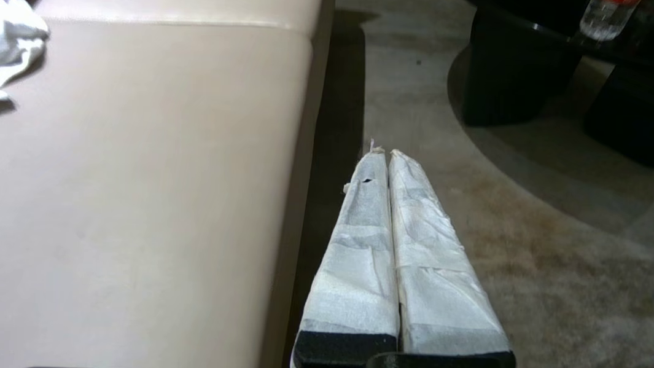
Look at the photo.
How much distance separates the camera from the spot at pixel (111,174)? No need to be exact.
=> About 17 inches from the camera.
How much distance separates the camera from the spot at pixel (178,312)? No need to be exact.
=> About 13 inches from the camera.
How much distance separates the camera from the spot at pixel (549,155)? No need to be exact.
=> About 43 inches from the camera.
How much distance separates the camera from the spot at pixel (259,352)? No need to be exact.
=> About 13 inches from the camera.
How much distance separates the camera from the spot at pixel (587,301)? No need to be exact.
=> About 31 inches from the camera.
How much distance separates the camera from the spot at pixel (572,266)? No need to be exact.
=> About 34 inches from the camera.
